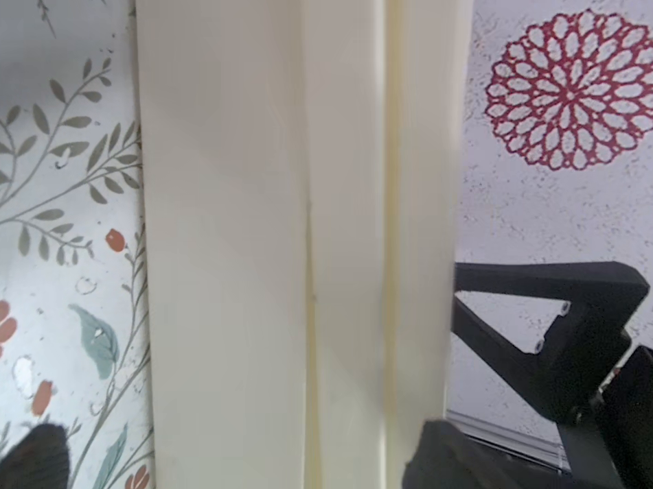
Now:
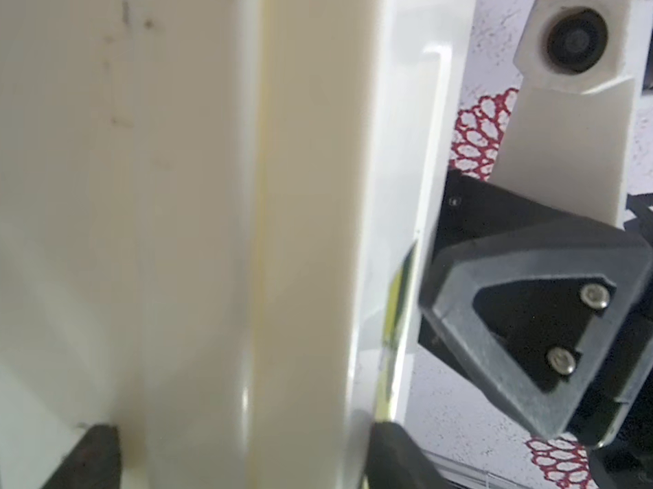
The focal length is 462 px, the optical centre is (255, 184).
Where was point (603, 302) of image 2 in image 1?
moved
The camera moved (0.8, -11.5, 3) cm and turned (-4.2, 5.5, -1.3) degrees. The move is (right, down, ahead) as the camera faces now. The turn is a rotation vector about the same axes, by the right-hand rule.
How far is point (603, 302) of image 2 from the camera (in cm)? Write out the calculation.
Match in image 1: it moved, so can't triangulate
Estimated depth ≈ 12.4 cm
